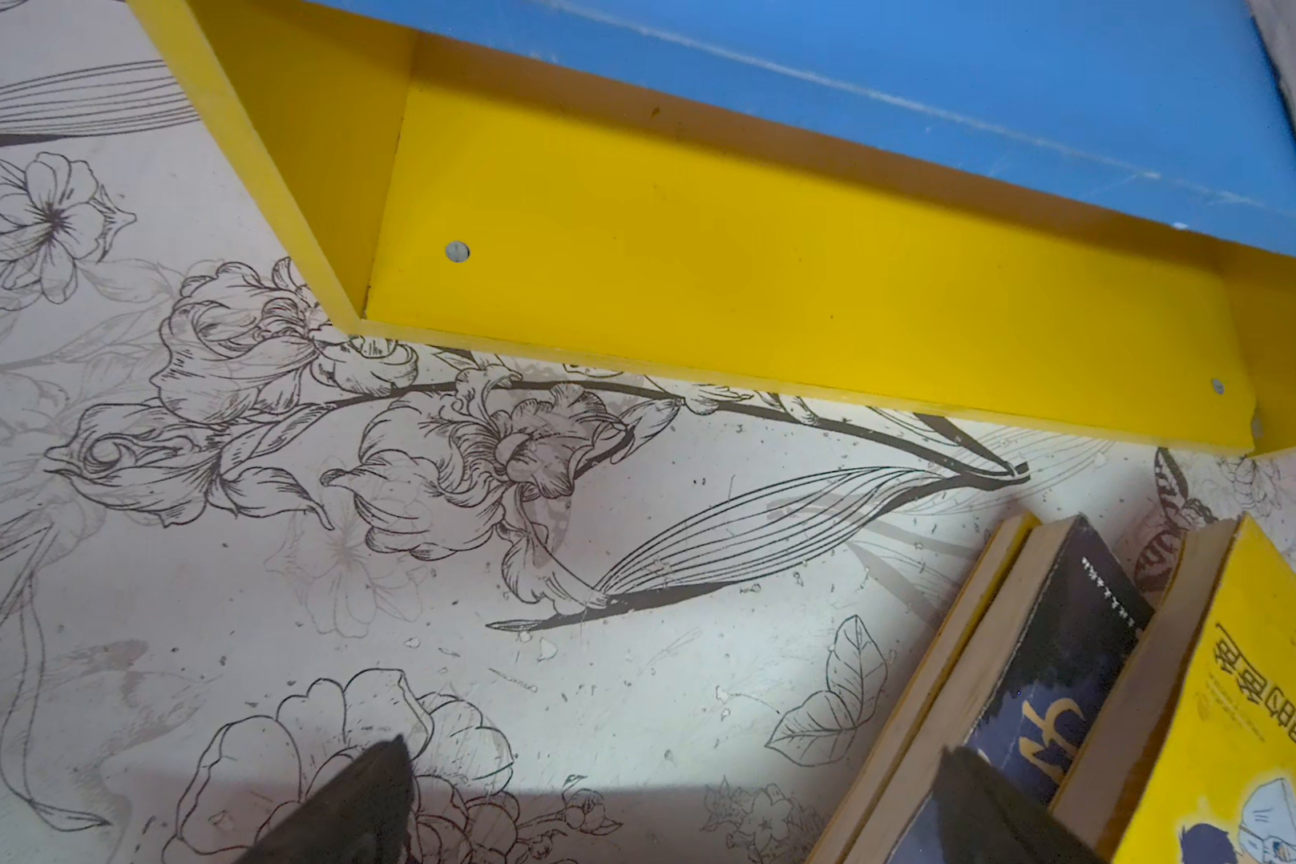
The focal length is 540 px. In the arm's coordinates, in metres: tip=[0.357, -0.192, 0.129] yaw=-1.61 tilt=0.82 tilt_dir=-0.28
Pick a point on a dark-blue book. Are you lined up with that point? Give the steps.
Dark-blue book: at (1047, 666)
Where the gripper would land, going straight down: (586, 718)
Error right in the image ~ 0.175 m
Error up in the image ~ 0.016 m
Image right, in the arm's axes = (cos(yaw), sin(yaw)) = (cos(-1.61), sin(-1.61)) = (-0.039, -0.999)
Image up, in the arm's axes = (-sin(yaw), cos(yaw)) = (0.999, -0.039)
Move = error right * image right + error up * image up = 0.175 * (-0.039, -0.999) + 0.016 * (0.999, -0.039) = (0.009, -0.175) m
Target = tip + move = (0.357, -0.192) + (0.009, -0.175) = (0.366, -0.367) m
Length of the move = sqrt(0.009**2 + (-0.175)**2) = 0.175 m
Lined up (within 0.02 m)? 0.175 >= 0.02, so no
